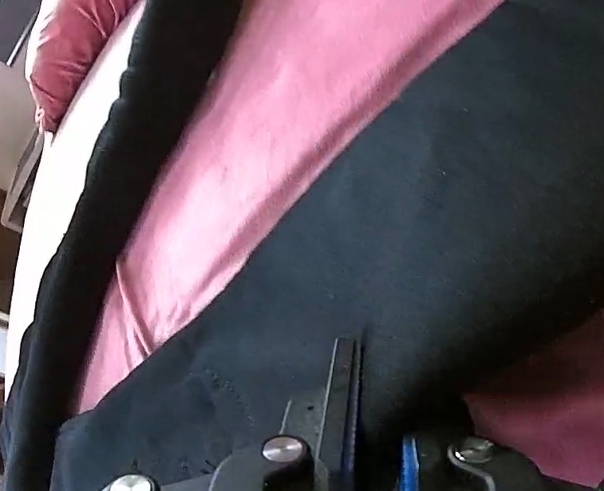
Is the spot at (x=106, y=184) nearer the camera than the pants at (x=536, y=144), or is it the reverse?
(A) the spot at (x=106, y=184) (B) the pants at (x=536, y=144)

(B) the pants at (x=536, y=144)

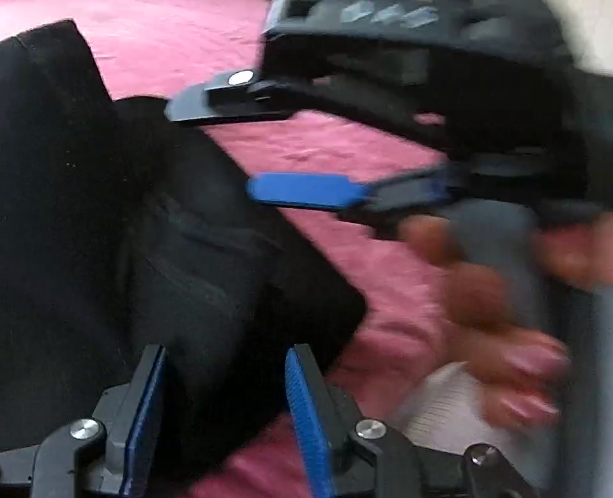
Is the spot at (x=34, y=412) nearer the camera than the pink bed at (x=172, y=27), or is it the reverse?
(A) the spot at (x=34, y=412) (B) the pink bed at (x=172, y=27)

(A) the spot at (x=34, y=412)

